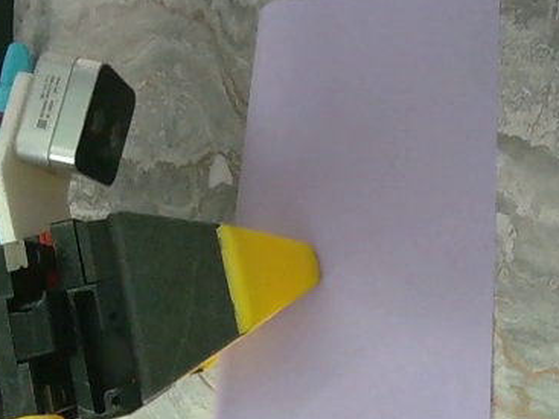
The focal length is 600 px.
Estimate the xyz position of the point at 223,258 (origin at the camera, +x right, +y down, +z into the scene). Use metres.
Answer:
(-0.018, 0.016, 0.194)

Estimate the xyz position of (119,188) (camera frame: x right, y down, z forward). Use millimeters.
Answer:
(-106, -14, 411)

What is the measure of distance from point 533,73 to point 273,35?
0.138m

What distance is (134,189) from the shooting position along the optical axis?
395mm

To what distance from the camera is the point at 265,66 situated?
291mm

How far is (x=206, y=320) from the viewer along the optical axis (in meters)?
0.190

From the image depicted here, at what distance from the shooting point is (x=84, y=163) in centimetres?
23.3

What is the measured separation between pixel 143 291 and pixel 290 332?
0.281 feet

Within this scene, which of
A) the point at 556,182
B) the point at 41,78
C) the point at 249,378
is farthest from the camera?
the point at 249,378

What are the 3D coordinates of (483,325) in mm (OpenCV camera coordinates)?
(70, 40, 199)

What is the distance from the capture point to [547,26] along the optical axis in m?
0.183

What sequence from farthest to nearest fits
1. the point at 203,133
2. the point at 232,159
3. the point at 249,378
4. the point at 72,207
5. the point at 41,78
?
the point at 72,207 → the point at 203,133 → the point at 232,159 → the point at 249,378 → the point at 41,78

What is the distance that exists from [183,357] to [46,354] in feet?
0.131

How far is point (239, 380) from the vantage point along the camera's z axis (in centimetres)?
28.2

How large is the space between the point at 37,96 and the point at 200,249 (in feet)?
0.289

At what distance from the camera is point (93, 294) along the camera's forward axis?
19.5cm

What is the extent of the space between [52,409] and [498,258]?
5.84 inches

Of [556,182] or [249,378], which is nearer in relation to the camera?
[556,182]

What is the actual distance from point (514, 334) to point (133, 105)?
0.180 metres

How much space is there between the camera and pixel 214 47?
328 millimetres

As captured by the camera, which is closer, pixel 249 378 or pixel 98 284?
pixel 98 284

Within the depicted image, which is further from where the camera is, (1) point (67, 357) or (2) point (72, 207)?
(2) point (72, 207)

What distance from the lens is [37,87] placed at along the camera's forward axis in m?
0.227
